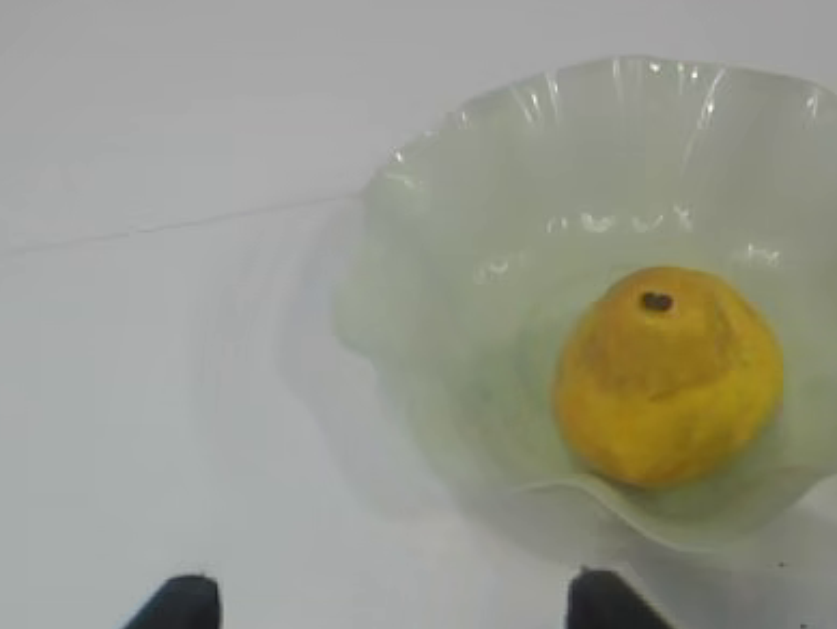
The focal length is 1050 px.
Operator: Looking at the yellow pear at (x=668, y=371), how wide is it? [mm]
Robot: 73 mm
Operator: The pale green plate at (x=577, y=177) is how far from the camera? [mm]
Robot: 431 mm
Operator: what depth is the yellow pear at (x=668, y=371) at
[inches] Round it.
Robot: 12 in
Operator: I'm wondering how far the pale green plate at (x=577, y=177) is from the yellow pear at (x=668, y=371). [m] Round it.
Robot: 0.14 m
